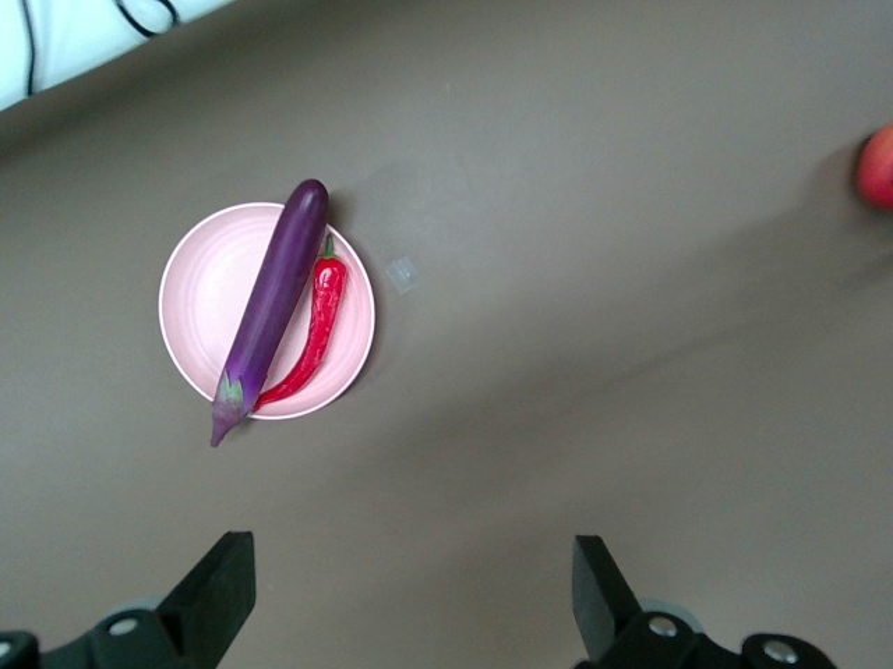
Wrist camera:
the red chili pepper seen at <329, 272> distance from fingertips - 14.0 inches
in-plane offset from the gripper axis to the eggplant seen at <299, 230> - left by 4.6 inches / up by 5.1 inches
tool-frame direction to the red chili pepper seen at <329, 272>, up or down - up
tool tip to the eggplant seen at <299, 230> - 13.6 inches
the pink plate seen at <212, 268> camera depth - 19.8 inches
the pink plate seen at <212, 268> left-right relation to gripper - left
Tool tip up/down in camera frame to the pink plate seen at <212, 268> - up
